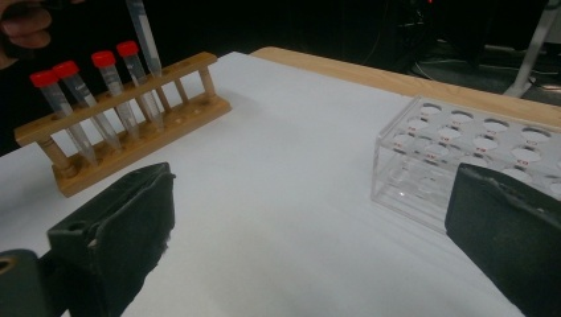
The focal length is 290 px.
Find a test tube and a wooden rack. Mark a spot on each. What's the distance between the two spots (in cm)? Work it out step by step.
Test tube: pixel (44, 78), depth ≈ 28.8 cm
Wooden rack: pixel (199, 108), depth ≈ 43.1 cm
Difference across the image ≈ 11.7 cm
Depth difference = 43.1 - 28.8 = 14.3 cm
Distance = sqrt(difference across the image^2 + depth difference^2) = sqrt(11.7^2 + 14.3^2) = 18.5 cm
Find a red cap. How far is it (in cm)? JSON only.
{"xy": [127, 48], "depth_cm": 32.7}
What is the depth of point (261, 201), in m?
0.29
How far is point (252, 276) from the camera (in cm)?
22.9
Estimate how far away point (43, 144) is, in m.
0.31
